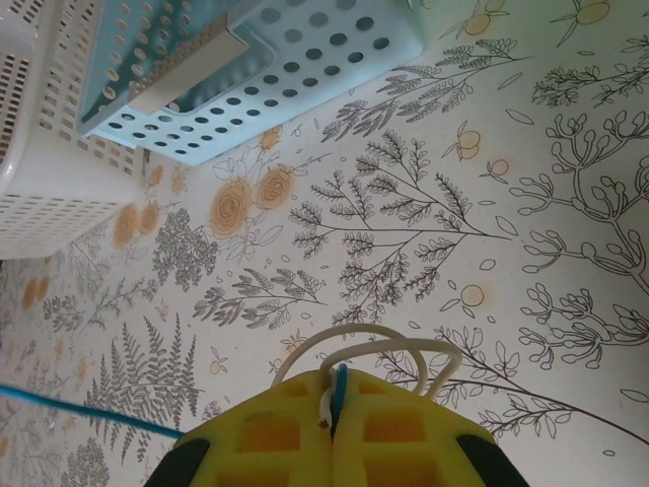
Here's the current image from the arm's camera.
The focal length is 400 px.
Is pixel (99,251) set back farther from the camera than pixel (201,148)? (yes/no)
Yes.
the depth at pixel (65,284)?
407 mm.
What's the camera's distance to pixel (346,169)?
215 mm.
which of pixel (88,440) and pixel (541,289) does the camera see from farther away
Pixel (88,440).
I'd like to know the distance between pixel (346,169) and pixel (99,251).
283 mm.
